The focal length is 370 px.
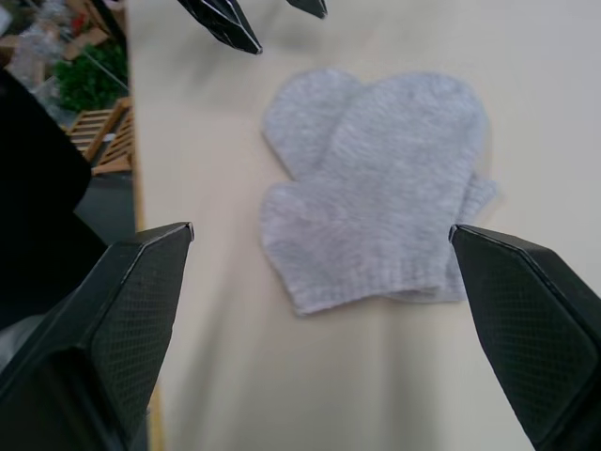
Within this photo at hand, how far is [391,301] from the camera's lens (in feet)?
0.545

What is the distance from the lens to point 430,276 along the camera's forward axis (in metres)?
0.166

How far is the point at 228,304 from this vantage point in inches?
7.42

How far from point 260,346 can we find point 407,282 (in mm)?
74

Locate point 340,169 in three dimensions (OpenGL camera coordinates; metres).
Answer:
(0.022, 0.029, -0.203)

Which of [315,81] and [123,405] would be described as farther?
[315,81]

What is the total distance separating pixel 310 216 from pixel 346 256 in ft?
0.094

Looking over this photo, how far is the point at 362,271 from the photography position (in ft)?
0.568

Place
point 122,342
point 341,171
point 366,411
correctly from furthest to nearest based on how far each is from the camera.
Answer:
point 341,171 → point 366,411 → point 122,342

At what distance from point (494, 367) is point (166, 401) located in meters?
0.141

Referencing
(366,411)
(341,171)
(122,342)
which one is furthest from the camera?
(341,171)

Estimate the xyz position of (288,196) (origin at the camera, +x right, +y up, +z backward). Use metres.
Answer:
(-0.006, 0.014, -0.201)

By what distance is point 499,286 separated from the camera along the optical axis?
0.078 metres

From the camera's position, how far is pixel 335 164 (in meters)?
0.206

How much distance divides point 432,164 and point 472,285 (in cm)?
11.5

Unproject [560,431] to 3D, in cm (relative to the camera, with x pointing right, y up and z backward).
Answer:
(4.4, -3.5, -6.1)

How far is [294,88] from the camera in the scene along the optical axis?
258mm

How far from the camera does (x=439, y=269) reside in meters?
0.166

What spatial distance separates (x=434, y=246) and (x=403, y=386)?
0.064 m

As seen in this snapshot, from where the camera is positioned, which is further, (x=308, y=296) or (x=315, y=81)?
(x=315, y=81)

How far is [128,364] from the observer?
0.063m

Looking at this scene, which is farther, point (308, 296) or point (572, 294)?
point (308, 296)

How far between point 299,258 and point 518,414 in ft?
0.401
